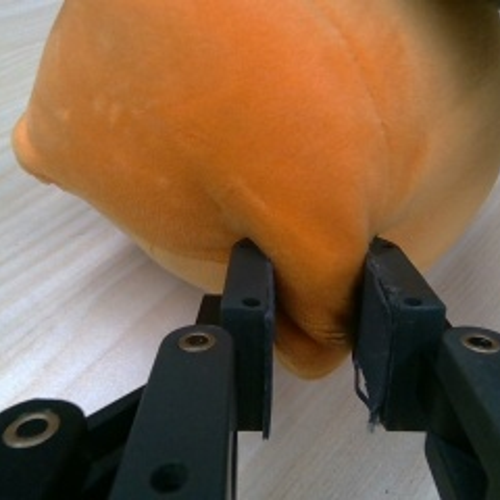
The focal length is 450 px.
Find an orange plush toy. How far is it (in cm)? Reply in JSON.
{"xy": [290, 123], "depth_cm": 7.7}
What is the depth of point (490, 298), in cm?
16.1
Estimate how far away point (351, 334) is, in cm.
9.7
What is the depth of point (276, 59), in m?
0.087
